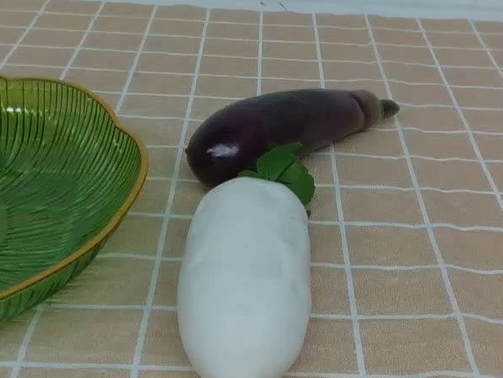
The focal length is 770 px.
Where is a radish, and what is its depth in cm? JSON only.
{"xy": [243, 279], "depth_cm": 30.4}
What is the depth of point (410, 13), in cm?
70.6
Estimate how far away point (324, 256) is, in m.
0.40
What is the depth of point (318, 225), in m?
0.42
